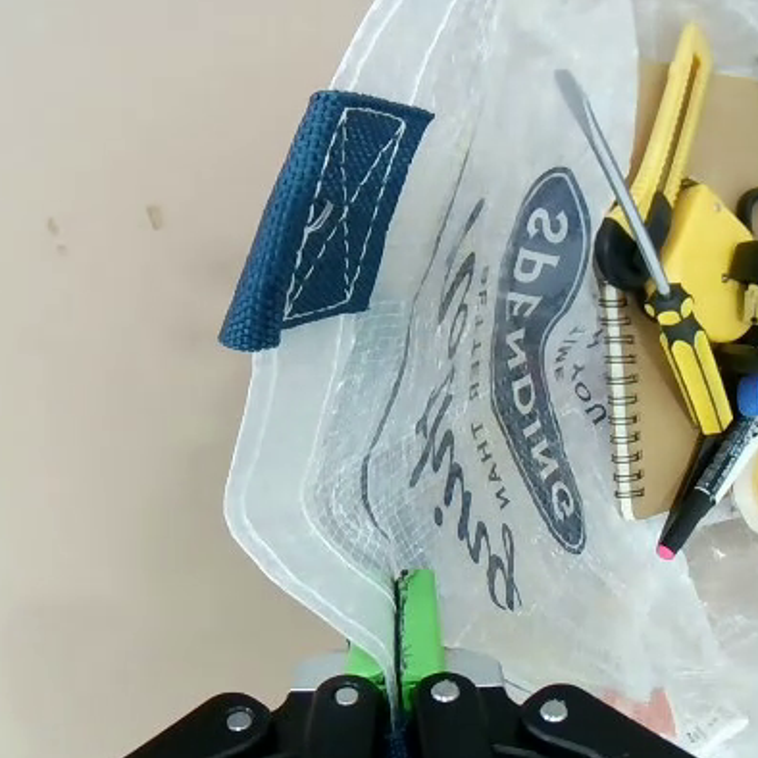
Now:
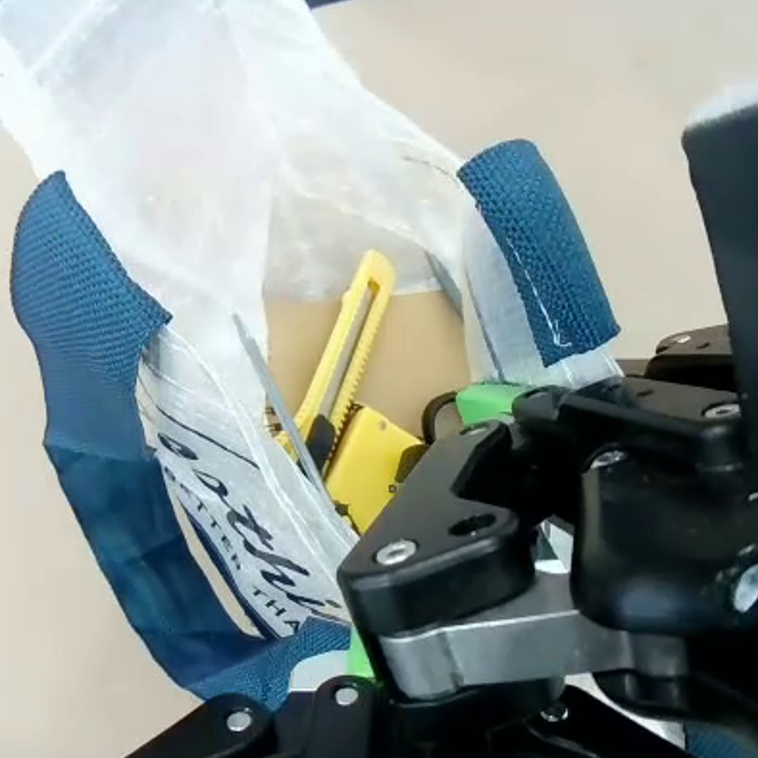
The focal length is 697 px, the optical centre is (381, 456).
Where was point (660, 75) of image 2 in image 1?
out of view
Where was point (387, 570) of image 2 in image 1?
moved
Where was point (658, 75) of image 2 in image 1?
out of view
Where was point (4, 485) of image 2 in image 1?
[245, 242]
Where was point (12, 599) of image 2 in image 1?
[247, 374]
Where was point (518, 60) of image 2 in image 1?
out of view
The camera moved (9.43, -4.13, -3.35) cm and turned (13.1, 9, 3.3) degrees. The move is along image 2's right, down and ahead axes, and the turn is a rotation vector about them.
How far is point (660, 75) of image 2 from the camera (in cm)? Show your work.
In image 1: out of view, so can't triangulate
Depth by eye ≈ 42.2 cm
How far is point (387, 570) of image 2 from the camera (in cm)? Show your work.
In image 1: it moved, so can't triangulate
Depth by eye ≈ 9.9 cm
